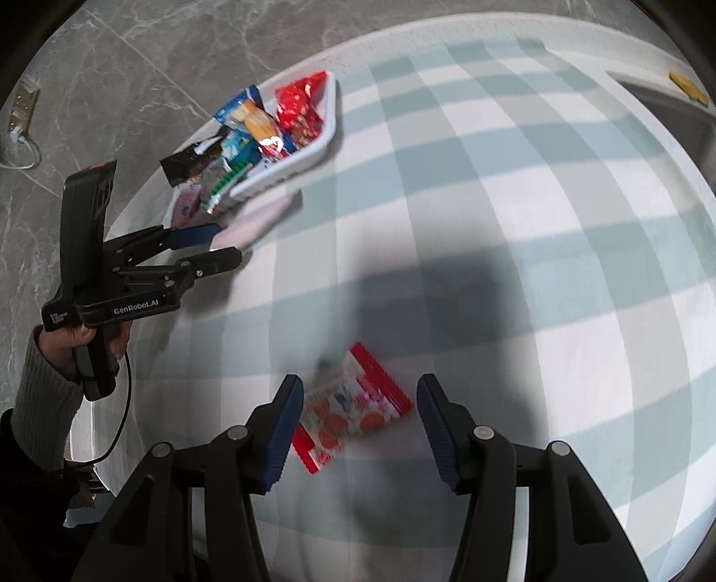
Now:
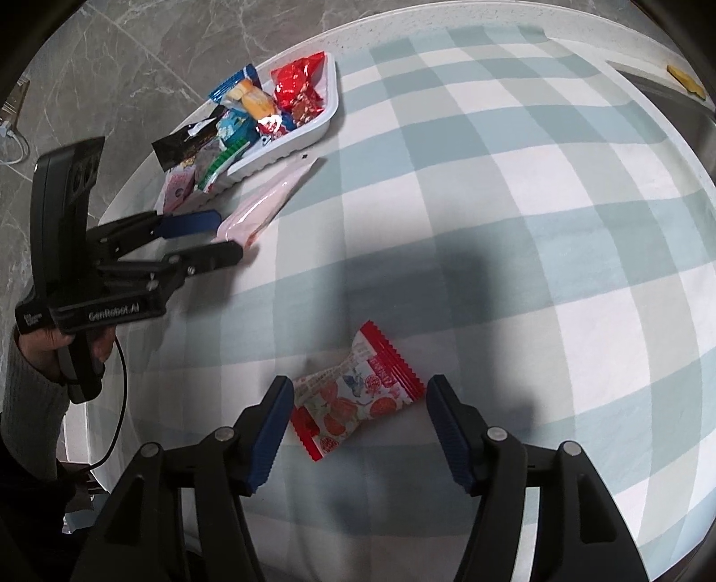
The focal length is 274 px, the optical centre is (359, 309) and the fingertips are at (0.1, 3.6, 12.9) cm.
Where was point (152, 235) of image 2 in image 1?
[161, 247]
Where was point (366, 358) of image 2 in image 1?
[355, 377]
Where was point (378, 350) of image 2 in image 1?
[366, 369]
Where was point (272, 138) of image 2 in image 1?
[274, 160]
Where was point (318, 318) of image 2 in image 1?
[312, 337]
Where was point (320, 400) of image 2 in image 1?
[313, 417]
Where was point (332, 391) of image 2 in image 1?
[325, 408]
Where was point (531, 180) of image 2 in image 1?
[519, 204]
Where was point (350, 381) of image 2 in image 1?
[340, 398]
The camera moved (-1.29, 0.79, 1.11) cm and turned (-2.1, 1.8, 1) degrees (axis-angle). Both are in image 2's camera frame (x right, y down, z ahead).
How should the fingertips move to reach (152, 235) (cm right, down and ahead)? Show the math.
Match in image 1: (161, 247)
Lens distortion: too large to triangulate
Depth ~ 17.2 cm
Right of the camera ~ -17.1 cm
Down from the camera ~ -6.1 cm
Offset = (right, down, depth) - fingertips = (-17.1, -6.1, 17.2) - (0.1, 3.6, 12.9) = (-17.2, -9.7, 4.3) cm
Would closing now pinch that exact spot? no
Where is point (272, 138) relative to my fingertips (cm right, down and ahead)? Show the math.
Match in image 1: (274, 160)
Lens distortion: too large to triangulate
Depth ~ 21.9 cm
Right of the camera ~ -8.4 cm
Down from the camera ~ -16.6 cm
Offset = (right, down, depth) - fingertips = (-8.4, -16.6, 21.9) - (0.1, 3.6, 12.9) = (-8.5, -20.2, 9.0) cm
Would closing now pinch that exact spot? no
